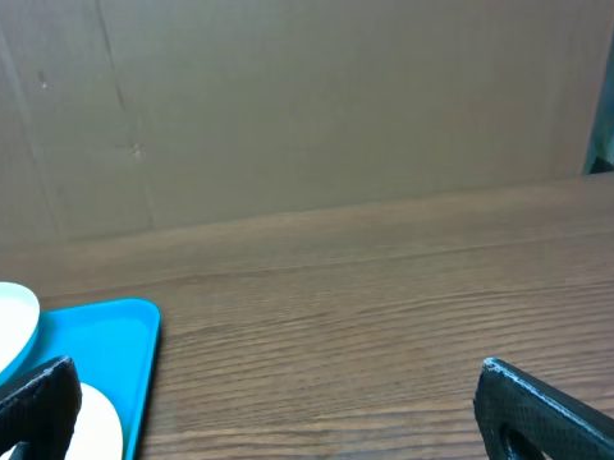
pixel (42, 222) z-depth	61.5 cm
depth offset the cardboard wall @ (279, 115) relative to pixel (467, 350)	22.6 cm
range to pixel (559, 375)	32.8 cm
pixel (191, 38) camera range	52.9 cm
